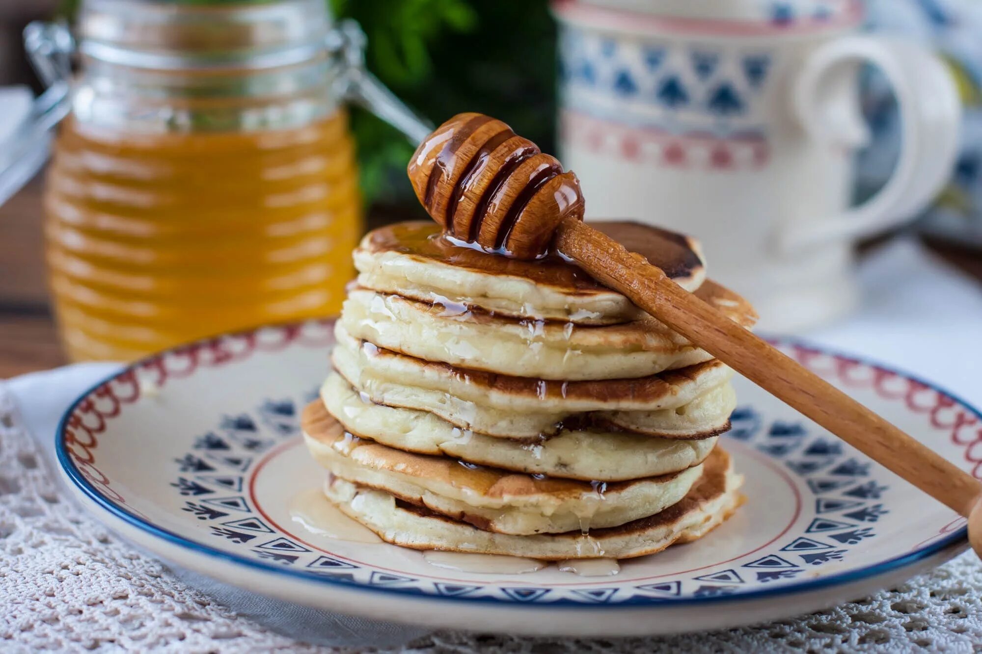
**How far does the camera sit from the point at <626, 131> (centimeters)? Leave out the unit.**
58.2

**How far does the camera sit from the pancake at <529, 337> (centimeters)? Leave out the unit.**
36.2

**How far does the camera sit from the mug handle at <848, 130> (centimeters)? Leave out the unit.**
57.3

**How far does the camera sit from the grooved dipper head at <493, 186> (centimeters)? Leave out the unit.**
37.2

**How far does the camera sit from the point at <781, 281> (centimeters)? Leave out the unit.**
59.4

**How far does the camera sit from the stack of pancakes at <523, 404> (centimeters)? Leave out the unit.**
36.2

